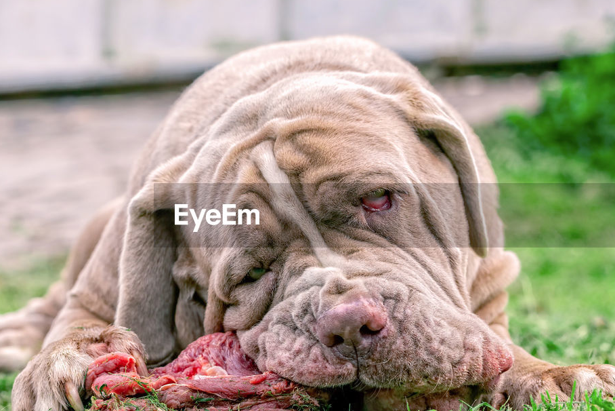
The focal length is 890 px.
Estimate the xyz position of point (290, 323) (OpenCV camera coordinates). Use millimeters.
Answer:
(-54, 379, 2879)

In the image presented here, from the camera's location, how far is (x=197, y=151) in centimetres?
377

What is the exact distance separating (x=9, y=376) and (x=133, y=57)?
9.55 metres

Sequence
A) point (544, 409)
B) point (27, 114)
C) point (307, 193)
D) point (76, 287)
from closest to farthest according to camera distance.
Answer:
point (544, 409) → point (307, 193) → point (76, 287) → point (27, 114)

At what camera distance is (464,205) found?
3561mm

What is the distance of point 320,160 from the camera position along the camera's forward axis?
10.4ft

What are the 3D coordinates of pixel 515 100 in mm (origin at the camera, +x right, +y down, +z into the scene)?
(2982, -1508, 12913)

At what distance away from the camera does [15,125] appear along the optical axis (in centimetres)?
1289

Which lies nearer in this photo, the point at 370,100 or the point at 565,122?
the point at 370,100

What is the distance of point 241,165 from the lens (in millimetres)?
3313

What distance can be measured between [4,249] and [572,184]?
656cm

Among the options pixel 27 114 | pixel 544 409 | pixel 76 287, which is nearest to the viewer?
pixel 544 409

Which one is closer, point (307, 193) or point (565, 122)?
point (307, 193)

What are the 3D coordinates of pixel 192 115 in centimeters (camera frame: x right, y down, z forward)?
(-54, -42, 419)

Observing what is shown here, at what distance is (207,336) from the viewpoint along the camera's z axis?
3.24 m

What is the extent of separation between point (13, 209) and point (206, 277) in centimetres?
746

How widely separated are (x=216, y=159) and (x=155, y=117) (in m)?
9.79

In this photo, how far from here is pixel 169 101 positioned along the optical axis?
13.4m

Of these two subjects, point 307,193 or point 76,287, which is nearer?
point 307,193

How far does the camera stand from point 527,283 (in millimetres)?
6755

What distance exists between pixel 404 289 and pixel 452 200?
2.45ft

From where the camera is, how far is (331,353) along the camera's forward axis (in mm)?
2684

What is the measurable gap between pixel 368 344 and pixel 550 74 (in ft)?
37.7
